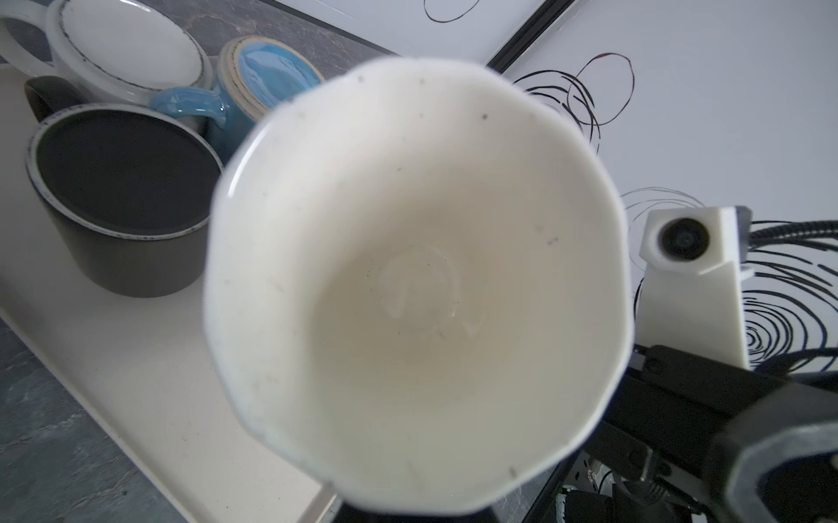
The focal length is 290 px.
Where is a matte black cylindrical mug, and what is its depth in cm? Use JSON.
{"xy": [123, 171], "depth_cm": 15.6}
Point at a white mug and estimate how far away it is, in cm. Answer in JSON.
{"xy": [126, 55], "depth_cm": 18.8}
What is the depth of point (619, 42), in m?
0.545
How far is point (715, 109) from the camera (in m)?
0.469
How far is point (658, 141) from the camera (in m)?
0.523
